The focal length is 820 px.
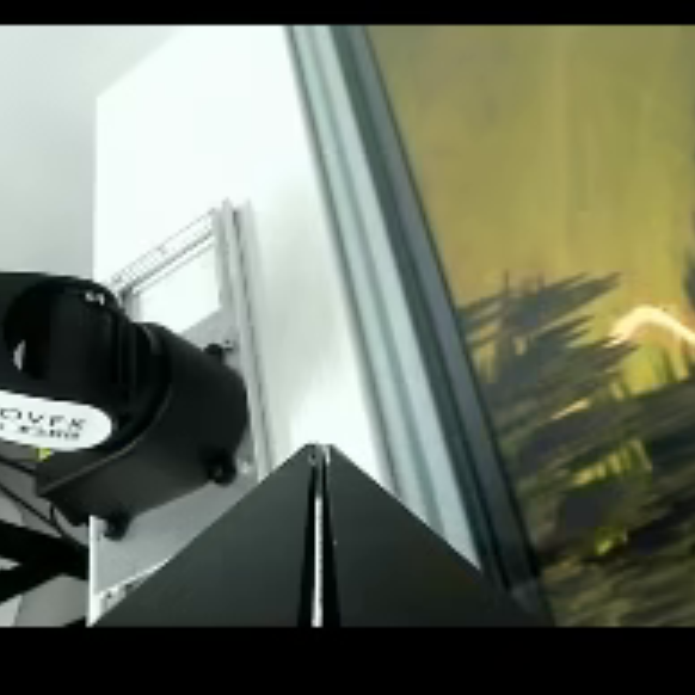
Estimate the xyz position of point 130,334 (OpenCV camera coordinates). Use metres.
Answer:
(-0.131, -0.008, 0.494)

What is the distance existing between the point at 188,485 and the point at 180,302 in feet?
0.622

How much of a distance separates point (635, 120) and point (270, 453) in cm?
30.3

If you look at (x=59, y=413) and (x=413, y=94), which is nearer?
(x=59, y=413)

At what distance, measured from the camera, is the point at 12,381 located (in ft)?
1.400

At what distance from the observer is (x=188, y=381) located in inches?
20.59

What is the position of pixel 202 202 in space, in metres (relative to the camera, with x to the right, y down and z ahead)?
(-0.130, -0.130, 0.733)

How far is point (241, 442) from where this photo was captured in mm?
560

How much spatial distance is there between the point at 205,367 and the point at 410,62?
294 millimetres

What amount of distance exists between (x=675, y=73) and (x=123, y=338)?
0.355 m

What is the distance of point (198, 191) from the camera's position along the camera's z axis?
2.436ft

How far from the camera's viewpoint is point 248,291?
0.637 m

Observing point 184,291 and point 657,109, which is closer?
point 657,109

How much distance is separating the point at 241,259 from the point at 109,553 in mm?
248

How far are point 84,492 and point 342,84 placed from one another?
387 millimetres

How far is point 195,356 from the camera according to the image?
0.546 m

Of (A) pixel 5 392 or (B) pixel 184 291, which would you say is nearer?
(A) pixel 5 392

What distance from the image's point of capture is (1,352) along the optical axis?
16.72 inches

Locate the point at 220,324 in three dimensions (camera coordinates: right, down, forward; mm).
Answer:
(-98, -18, 634)

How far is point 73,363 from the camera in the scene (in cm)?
45.1

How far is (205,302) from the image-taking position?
66.3cm
